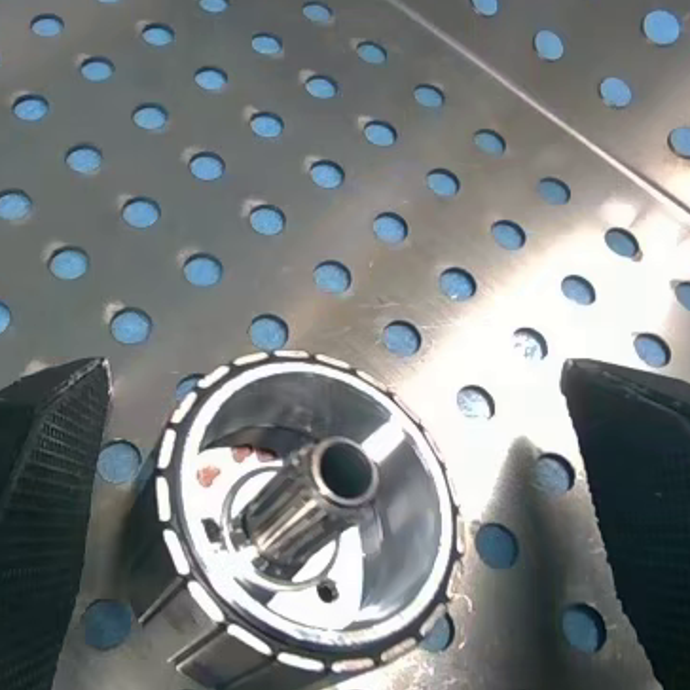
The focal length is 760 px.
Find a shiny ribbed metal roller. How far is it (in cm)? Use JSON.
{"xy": [292, 543], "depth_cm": 9.0}
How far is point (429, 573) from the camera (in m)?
0.08
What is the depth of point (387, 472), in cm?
9.0
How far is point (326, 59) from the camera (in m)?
0.16
